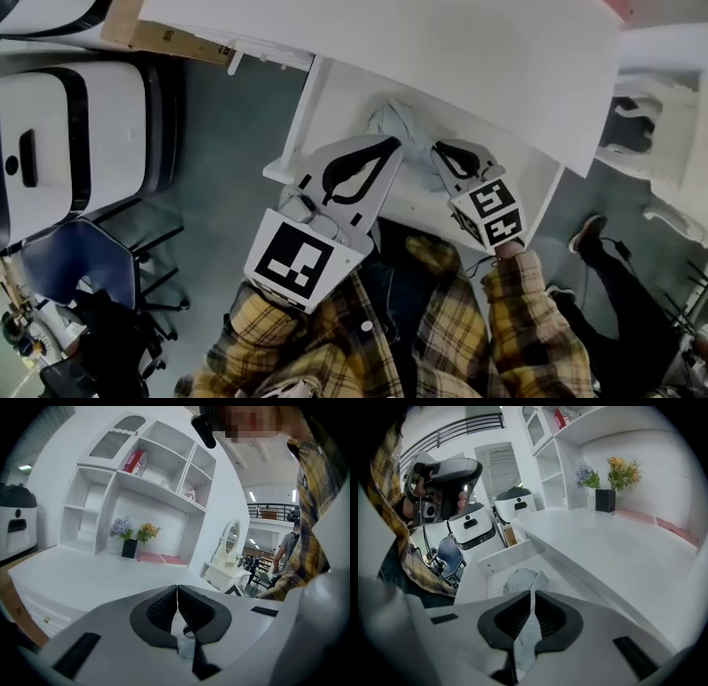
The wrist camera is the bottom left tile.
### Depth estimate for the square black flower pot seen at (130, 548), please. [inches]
Roughly 20.0 in from the viewpoint.

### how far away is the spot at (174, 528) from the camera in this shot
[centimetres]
Approximately 81.6 cm.

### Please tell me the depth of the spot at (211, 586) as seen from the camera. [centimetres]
Looks like 46.7 cm.

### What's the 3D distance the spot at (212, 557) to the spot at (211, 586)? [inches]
Close to 33.3 in.

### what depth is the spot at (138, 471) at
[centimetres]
It's 41.9 cm away.

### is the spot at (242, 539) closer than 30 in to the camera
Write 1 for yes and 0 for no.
0

